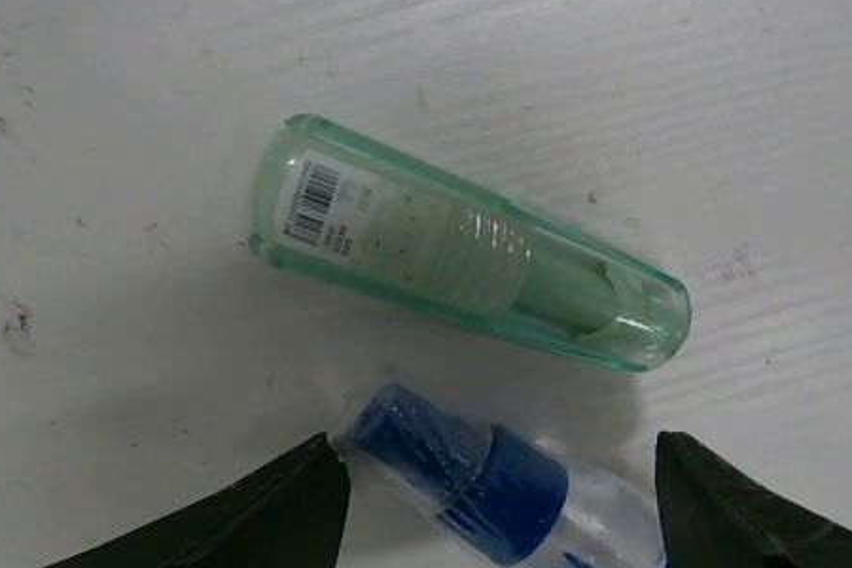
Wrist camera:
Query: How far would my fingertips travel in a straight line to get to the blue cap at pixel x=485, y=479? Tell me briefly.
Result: Approximately 10 mm.
